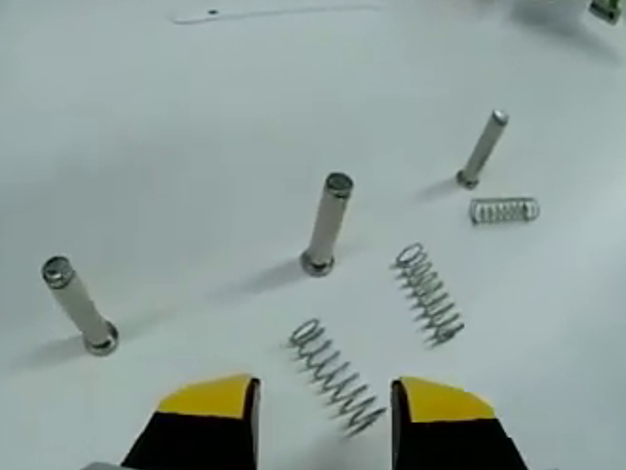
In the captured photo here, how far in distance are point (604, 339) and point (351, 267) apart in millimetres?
166

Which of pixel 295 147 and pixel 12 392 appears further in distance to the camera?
pixel 295 147

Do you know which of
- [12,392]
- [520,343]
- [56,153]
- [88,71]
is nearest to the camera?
[12,392]

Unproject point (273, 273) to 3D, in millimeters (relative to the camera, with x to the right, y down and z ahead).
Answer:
(-20, 19, 199)

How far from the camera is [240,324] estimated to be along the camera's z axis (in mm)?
179

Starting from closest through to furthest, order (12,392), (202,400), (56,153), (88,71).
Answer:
1. (202,400)
2. (12,392)
3. (56,153)
4. (88,71)

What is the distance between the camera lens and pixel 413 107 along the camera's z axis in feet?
1.037

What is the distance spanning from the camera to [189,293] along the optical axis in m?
0.185

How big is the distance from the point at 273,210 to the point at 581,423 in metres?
0.209

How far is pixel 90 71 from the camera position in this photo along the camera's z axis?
0.955 ft

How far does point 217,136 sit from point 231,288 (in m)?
0.116

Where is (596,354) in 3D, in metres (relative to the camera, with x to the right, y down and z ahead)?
(0.165, 0.076, 0.187)

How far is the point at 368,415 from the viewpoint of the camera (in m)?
0.160

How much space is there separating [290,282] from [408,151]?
0.140 meters

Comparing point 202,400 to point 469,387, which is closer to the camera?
point 202,400

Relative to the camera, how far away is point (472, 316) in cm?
19.8

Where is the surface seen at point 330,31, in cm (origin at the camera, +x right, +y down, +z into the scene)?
(1.7, -21.8, 39.4)

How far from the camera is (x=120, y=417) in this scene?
0.466ft

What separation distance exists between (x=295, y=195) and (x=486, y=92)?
253 millimetres

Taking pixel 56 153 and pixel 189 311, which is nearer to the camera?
pixel 189 311

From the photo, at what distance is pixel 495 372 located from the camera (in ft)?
0.585

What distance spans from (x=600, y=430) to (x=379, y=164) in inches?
8.57

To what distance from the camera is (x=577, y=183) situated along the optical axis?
28.9cm
